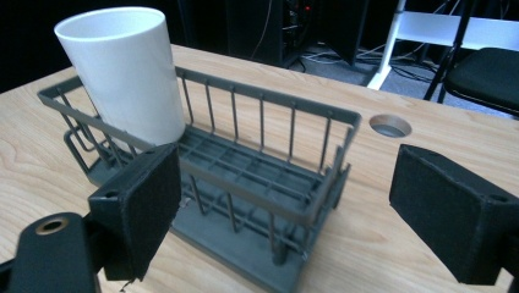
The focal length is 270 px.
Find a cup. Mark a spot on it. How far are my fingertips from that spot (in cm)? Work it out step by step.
Where the fingertips would meet: at (280, 161), depth ≈ 11.2 cm
Cup: at (114, 39), depth ≈ 16.2 cm
Forward = object depth − fingertip depth = 16.2 − 11.2 = 5.0 cm
Right of the fingertips ≈ -9.7 cm
Down from the fingertips ≈ -7.2 cm
Straight-line distance = √(forward² + right² + down²) = √(5.0² + (-9.7)² + (-7.2)²) = 13.1 cm
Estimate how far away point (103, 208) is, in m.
0.06
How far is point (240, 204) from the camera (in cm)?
21.1
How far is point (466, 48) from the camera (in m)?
1.39
